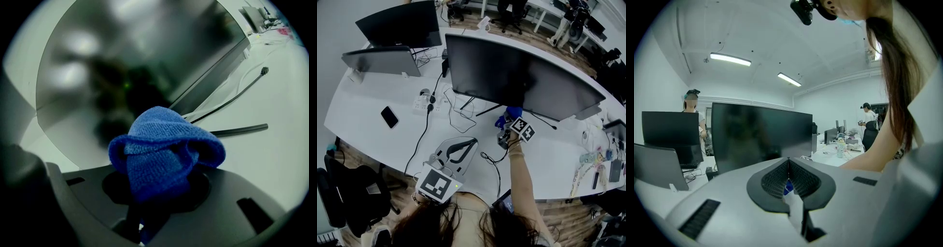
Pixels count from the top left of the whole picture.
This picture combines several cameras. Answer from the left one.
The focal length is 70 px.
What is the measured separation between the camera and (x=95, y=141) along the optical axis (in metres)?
0.514

